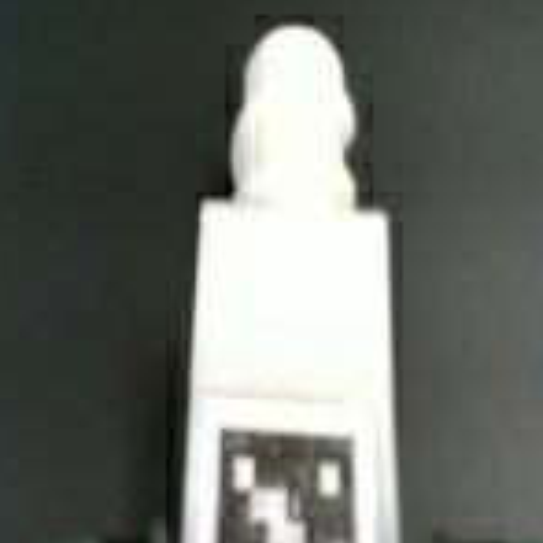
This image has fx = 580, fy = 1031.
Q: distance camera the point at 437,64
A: 0.141 m
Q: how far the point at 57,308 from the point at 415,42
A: 0.090 m
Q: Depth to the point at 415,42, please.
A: 0.142 m
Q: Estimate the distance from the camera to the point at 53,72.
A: 0.139 m
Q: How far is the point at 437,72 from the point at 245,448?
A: 0.081 m
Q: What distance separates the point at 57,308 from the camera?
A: 0.124 m
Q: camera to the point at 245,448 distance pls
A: 0.085 m
